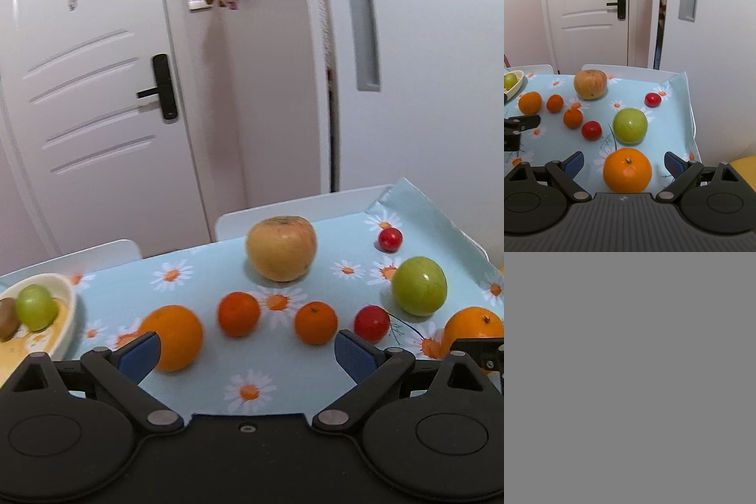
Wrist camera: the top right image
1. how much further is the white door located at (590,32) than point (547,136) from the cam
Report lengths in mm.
801mm
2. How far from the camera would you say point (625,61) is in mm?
1208mm
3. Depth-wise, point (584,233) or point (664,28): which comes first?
point (584,233)
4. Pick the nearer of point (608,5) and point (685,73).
point (685,73)
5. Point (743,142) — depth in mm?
583mm
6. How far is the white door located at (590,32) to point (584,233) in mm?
1352mm
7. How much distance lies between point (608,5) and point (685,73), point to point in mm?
988mm
